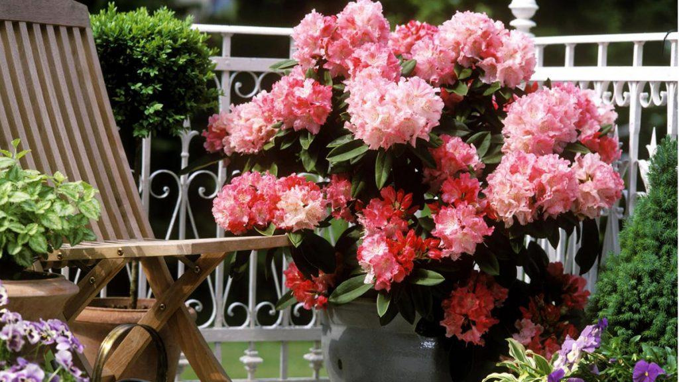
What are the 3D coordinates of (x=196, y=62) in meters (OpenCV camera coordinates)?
(-0.54, -0.49, 3.56)

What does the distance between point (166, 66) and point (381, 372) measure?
1.37 metres

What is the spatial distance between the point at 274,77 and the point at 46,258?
517 cm

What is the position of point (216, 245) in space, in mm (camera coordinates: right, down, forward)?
(-330, 147, 2531)

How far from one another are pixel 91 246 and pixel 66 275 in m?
1.55

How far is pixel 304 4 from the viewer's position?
8688 mm

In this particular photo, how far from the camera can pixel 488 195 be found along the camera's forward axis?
112 inches

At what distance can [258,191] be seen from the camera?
3078 millimetres

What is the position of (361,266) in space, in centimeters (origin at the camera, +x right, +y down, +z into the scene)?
(7, 24, 297)

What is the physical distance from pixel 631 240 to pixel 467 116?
0.72 meters

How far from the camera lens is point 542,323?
122 inches

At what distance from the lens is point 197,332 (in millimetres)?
2957

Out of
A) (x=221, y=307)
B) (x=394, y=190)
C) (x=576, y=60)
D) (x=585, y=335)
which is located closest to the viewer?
(x=585, y=335)

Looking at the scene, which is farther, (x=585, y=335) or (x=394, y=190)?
(x=394, y=190)

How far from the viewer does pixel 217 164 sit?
5086 millimetres

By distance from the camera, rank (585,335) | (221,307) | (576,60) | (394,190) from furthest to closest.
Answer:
(576,60) > (221,307) > (394,190) > (585,335)

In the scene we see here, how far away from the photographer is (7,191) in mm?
2205

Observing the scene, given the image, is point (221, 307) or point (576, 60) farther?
point (576, 60)

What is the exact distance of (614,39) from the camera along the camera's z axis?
3.52 meters

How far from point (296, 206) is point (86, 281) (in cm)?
71

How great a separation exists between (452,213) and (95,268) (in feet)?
3.75

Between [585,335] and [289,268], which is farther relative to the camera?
[289,268]

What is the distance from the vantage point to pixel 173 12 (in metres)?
3.66
